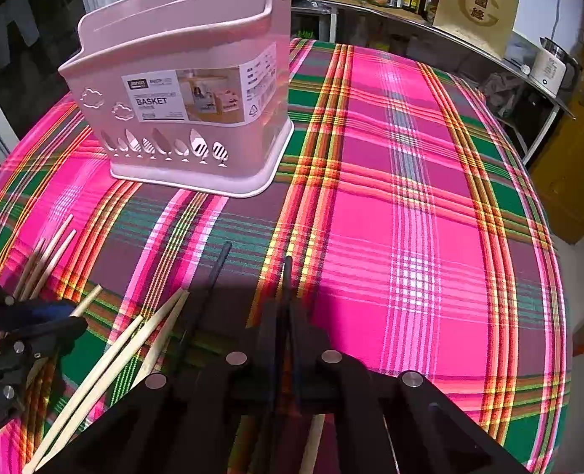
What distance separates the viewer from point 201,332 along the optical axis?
11.8 centimetres

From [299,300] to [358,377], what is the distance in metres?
0.053

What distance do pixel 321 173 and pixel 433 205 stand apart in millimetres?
84

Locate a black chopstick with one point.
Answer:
(288,271)

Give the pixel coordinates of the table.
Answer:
(408, 213)

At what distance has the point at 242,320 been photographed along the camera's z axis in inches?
4.83

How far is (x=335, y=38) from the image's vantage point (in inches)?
31.81

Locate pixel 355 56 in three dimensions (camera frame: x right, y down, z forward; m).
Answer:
(0.101, -0.279, 0.321)

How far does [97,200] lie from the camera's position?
0.163 metres

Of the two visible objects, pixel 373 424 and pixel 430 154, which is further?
pixel 430 154

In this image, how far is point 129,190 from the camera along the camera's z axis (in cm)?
16.7

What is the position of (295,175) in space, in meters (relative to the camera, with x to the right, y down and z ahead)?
(0.002, -0.042, 0.174)

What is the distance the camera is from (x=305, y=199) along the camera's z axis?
0.163 metres

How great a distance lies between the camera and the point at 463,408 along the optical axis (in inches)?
3.72

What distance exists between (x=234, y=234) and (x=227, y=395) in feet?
0.325

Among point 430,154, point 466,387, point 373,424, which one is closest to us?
point 373,424

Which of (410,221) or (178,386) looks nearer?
(178,386)

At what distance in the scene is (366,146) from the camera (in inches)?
7.60

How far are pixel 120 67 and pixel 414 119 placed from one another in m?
0.254
